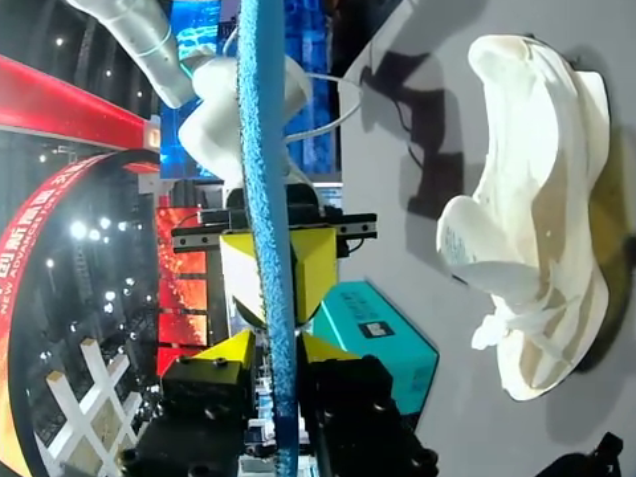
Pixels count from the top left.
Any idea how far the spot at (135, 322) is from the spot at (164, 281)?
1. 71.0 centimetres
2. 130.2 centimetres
2.
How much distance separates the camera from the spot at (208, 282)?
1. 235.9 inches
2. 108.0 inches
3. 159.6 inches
1.
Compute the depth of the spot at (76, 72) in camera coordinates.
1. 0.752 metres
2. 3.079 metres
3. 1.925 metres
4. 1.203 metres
2.
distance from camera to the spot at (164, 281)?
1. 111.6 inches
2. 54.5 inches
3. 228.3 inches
3.
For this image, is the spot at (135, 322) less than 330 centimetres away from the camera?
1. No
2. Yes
1.
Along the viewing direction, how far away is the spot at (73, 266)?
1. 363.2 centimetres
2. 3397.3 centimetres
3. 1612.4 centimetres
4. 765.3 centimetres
1.
